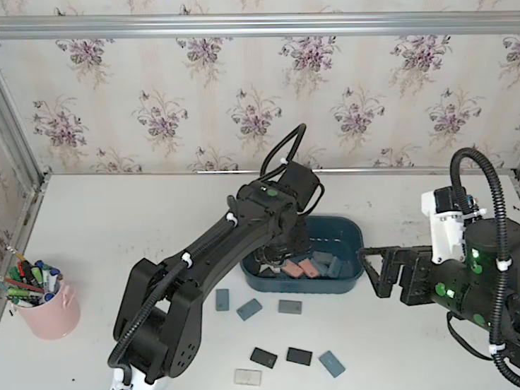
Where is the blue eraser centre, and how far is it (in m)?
(335, 368), 0.911 m
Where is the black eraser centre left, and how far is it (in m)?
(260, 355), 0.927 m
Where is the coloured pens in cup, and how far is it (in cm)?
(28, 284), 90.6 cm
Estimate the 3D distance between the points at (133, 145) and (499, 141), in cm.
85.6
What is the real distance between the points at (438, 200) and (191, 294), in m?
0.314
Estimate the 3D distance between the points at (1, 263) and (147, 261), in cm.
64.6
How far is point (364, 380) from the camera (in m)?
0.901
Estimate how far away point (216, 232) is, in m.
0.671
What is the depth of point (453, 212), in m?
0.602
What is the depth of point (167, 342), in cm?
59.8
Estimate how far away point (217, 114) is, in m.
1.139
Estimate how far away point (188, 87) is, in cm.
109.1
